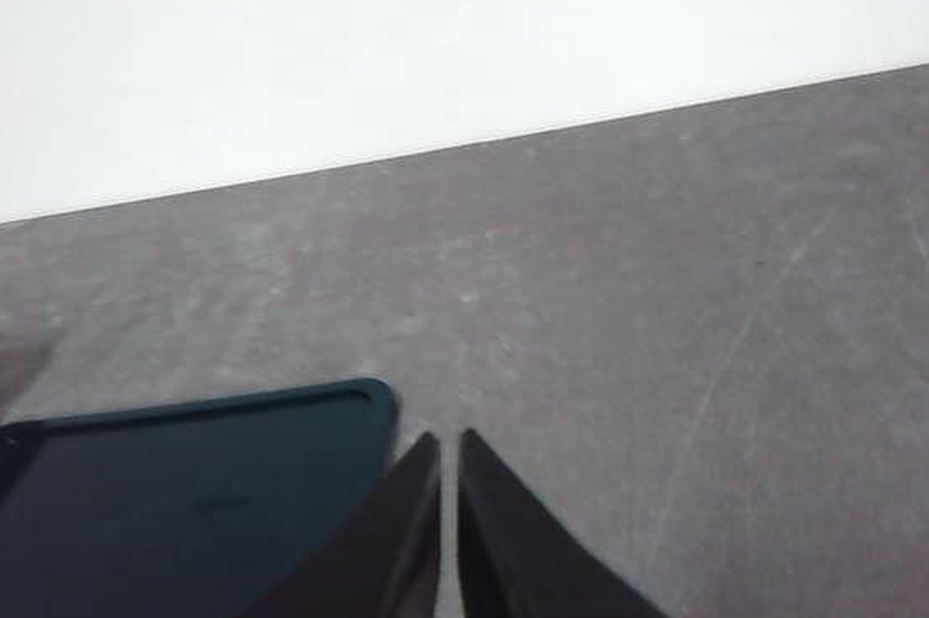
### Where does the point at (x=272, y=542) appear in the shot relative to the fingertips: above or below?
In the shot, the point at (x=272, y=542) is below the fingertips.

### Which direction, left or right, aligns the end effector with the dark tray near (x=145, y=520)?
The answer is left.

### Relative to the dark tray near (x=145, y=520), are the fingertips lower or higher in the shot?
The fingertips are higher in the shot.

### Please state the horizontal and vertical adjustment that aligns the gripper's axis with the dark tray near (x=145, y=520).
Move 15.3cm left and 18.7cm down.

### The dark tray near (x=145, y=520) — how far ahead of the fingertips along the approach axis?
About 21.5cm, forward only.

